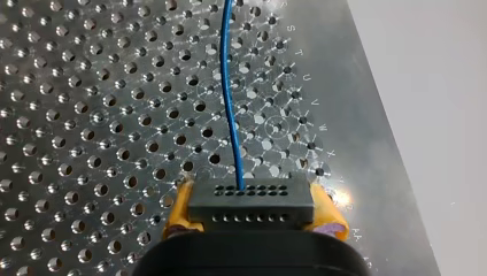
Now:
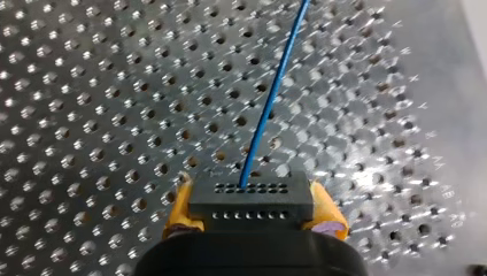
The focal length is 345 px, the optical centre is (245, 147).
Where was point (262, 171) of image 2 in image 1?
hidden
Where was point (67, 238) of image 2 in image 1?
out of view
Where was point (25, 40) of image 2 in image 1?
out of view
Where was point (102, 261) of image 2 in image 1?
out of view
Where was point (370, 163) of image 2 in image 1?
hidden
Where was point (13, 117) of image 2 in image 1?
out of view
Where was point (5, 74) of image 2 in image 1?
out of view
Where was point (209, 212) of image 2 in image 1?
moved
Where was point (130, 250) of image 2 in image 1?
out of view
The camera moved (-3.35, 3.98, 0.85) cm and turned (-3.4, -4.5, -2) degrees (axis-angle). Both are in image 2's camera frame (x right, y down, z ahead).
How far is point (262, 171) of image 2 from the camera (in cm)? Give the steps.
In image 1: hidden, so can't triangulate
Estimated depth ≈ 23.4 cm
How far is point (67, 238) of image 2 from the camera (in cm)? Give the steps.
In image 1: out of view, so can't triangulate
Estimated depth ≈ 23.3 cm
